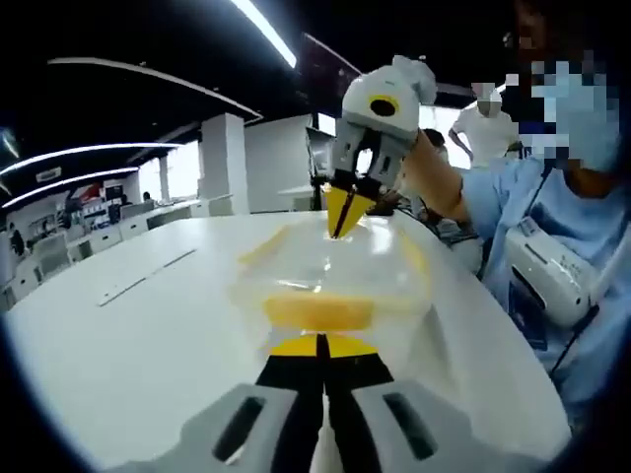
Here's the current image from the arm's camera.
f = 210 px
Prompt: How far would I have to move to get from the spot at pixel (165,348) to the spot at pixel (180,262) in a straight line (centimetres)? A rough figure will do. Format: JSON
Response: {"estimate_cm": 28}

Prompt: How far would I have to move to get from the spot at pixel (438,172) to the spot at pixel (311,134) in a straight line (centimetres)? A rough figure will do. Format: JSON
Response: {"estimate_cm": 74}

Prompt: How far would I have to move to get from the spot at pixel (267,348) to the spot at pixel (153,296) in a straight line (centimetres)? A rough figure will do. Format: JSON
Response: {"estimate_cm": 23}

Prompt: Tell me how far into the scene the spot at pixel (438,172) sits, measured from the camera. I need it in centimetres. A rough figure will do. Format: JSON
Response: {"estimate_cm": 29}

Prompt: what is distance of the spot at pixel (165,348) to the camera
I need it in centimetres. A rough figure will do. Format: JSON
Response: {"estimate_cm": 14}

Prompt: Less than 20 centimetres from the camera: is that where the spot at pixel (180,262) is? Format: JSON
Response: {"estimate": false}

